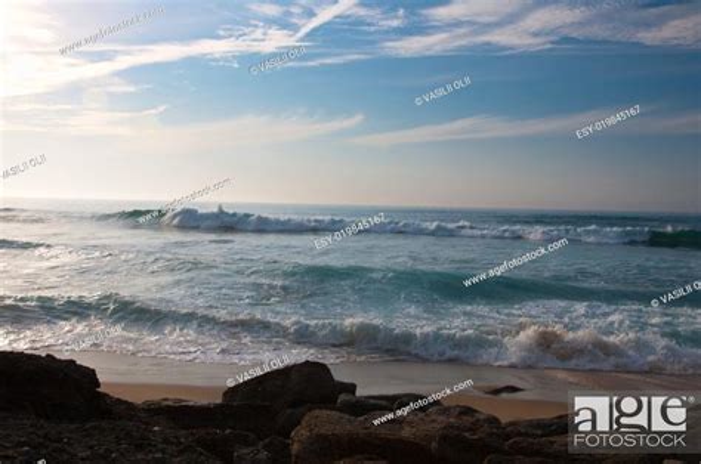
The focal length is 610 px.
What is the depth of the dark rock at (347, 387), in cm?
660.2
